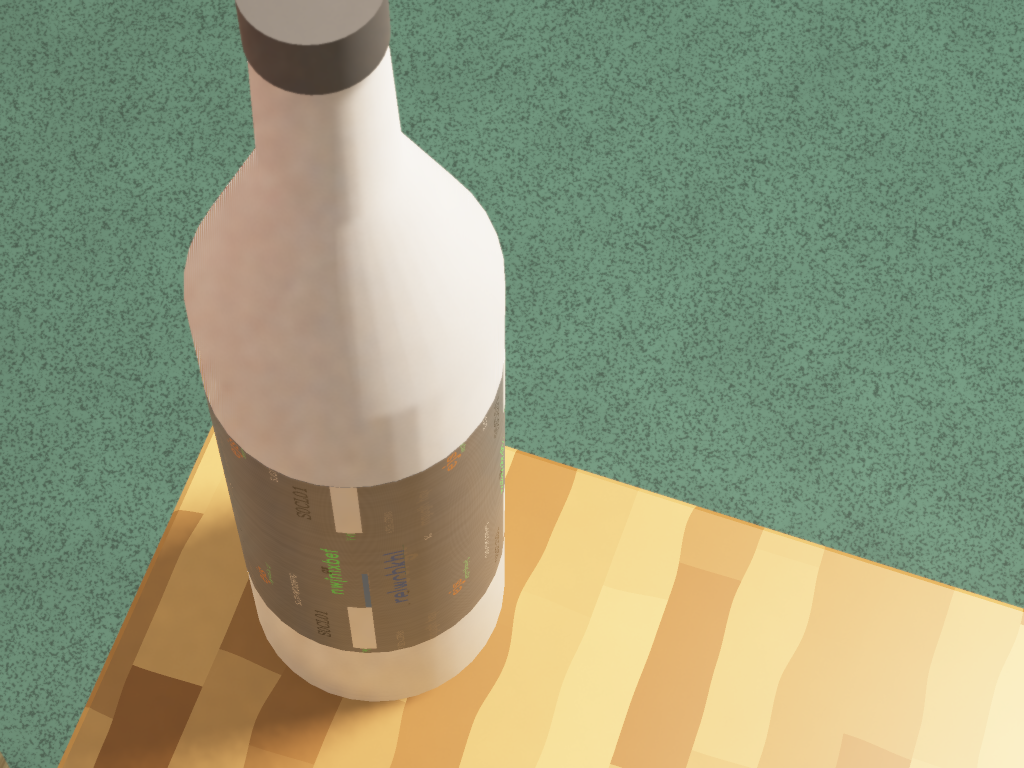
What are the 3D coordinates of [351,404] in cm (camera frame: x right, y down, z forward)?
(-3.7, 0.5, 55.4)

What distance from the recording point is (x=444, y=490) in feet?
1.995

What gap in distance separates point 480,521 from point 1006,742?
18.3 centimetres

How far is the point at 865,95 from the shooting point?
162.4cm

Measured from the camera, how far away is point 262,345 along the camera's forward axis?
548mm

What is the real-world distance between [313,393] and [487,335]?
44mm

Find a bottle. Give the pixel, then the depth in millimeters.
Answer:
(353,365), 547 millimeters

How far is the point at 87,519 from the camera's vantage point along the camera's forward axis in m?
1.478

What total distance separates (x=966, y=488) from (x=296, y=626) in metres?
0.874

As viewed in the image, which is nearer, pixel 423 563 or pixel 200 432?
pixel 423 563

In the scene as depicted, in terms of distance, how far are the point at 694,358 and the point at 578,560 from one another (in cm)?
79.7

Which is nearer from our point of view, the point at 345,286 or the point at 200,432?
the point at 345,286

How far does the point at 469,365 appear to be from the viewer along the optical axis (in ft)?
1.849

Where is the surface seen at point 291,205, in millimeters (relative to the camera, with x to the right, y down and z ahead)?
(-47, -38, 519)

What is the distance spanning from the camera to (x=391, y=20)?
1651 millimetres

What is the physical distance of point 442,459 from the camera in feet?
1.942

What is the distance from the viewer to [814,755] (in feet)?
2.344

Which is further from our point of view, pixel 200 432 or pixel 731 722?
pixel 200 432
